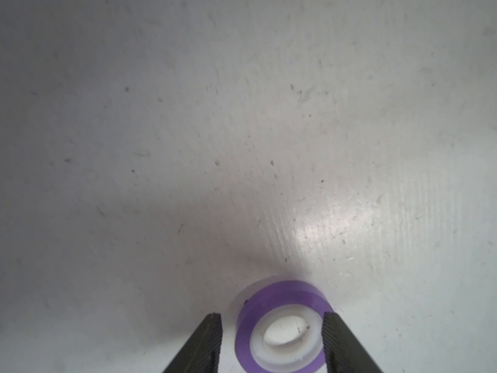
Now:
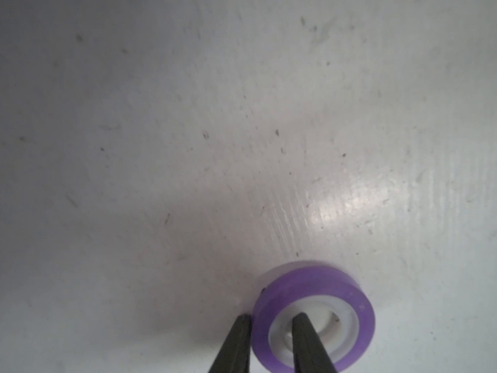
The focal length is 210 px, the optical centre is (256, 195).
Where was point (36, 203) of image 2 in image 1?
[71, 213]
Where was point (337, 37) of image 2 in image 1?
[316, 97]
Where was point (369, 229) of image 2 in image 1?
[342, 240]
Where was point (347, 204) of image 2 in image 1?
[325, 219]
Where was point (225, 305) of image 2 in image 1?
[225, 305]
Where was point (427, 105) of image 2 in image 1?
[381, 147]
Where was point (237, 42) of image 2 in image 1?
[244, 98]
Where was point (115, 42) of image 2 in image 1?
[154, 93]
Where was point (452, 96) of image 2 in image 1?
[398, 141]
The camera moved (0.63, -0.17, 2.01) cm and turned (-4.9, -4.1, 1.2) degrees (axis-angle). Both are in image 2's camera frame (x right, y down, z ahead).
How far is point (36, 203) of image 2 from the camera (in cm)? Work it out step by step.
Match in image 1: (71, 213)
Lens distortion: small
With the camera's turn undone = (71, 213) rotated by (4.9, 4.1, -1.2) degrees = (97, 198)
Disparity in x = 97 - 36 = 61 px
Pixels from centre = 97 - 256 = -159 px
Depth = (focal length × move right - pixels from centre × move ahead) / disparity = (210 × 0.63 - (-159) × 2.01) / 61 = (132.3 - (-319.59)) / 61 = 451.89 / 61 = 7.4 cm
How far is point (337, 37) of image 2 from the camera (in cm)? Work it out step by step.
Match in image 1: (316, 97)
Lens distortion: small, but non-square pixels can throw off triangulation
Depth by eye ≈ 6.4 cm
